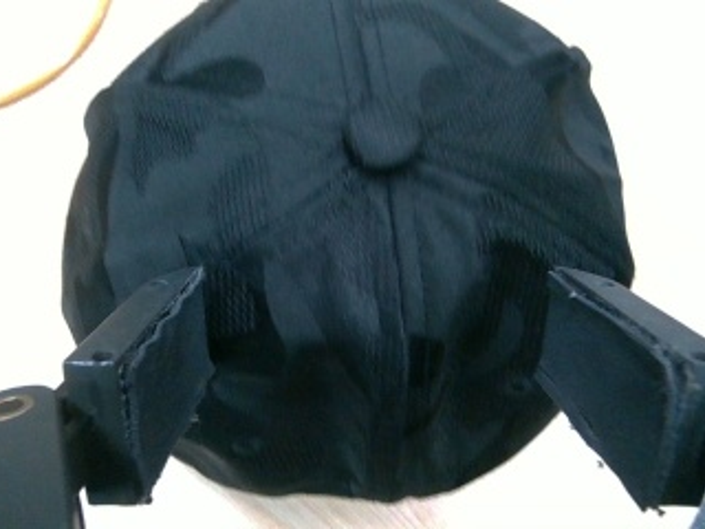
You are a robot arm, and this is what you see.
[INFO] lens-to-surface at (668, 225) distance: 242 mm
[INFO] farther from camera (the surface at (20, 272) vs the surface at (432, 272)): The surface at (20, 272)
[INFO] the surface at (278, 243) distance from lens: 107 mm
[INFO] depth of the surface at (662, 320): 74 mm
